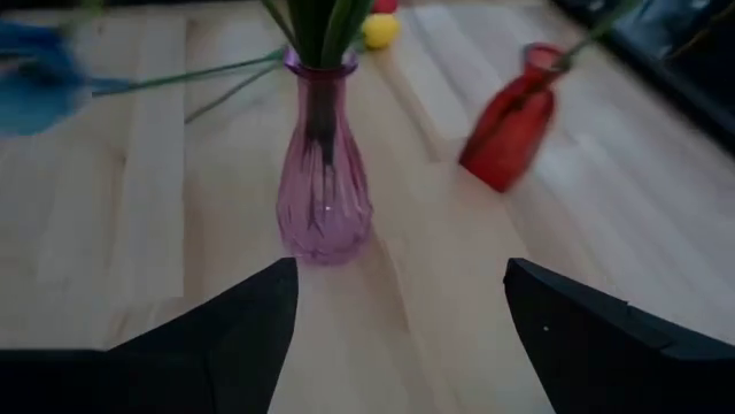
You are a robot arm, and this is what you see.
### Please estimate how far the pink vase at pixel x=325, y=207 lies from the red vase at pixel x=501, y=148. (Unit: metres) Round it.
0.16 metres

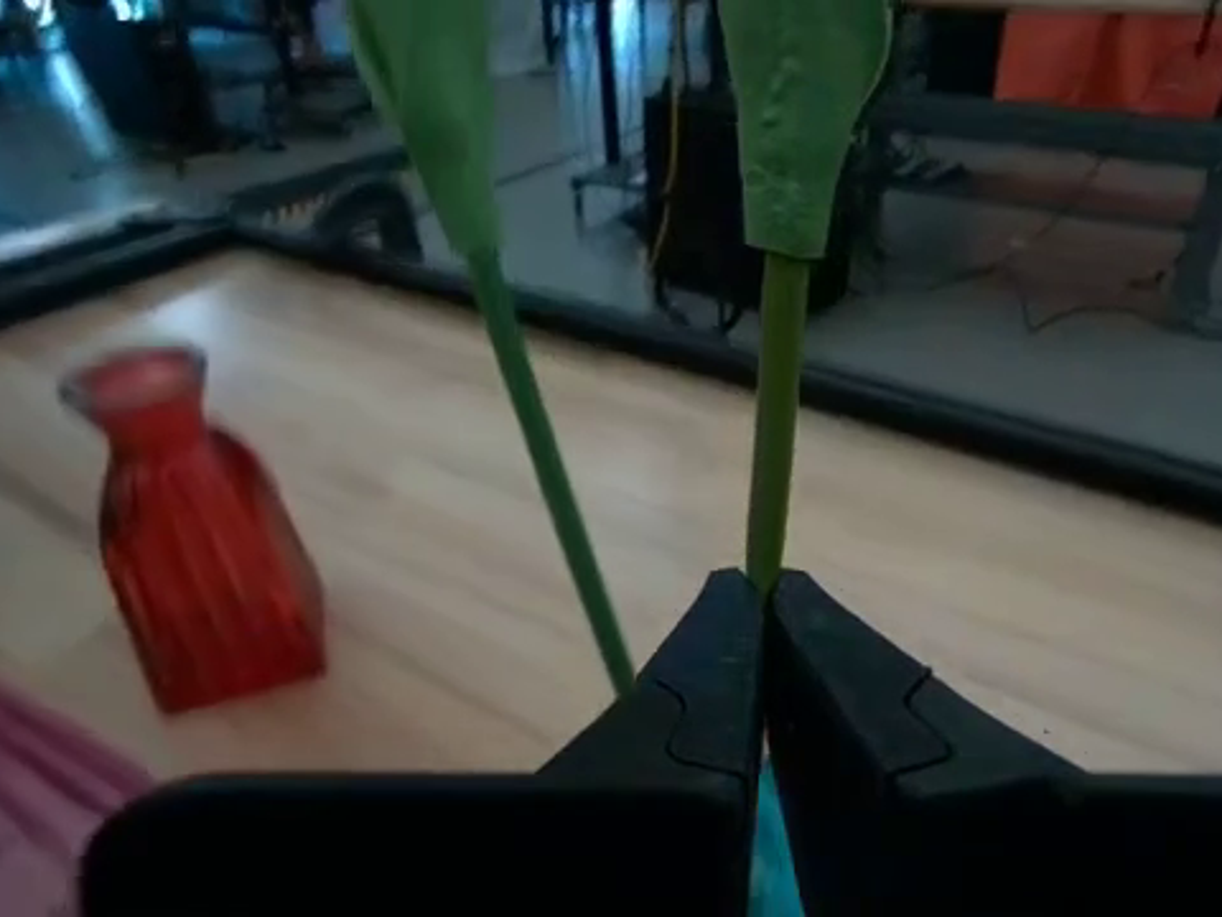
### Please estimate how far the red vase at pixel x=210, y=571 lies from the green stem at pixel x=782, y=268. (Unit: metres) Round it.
0.22 metres

